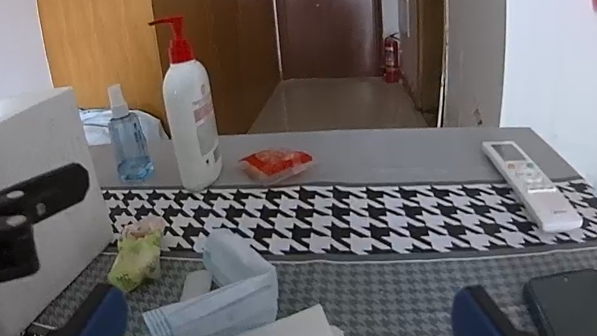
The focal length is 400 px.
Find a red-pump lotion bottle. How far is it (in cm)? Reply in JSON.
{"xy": [192, 122], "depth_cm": 41.9}
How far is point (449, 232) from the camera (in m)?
0.338
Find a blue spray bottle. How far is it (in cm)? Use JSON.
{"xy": [129, 142], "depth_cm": 47.6}
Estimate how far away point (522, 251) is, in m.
0.299
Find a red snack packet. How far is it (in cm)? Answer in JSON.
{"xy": [277, 164], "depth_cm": 44.4}
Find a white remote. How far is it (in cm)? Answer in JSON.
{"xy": [533, 187], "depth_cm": 34.9}
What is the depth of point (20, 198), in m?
0.129
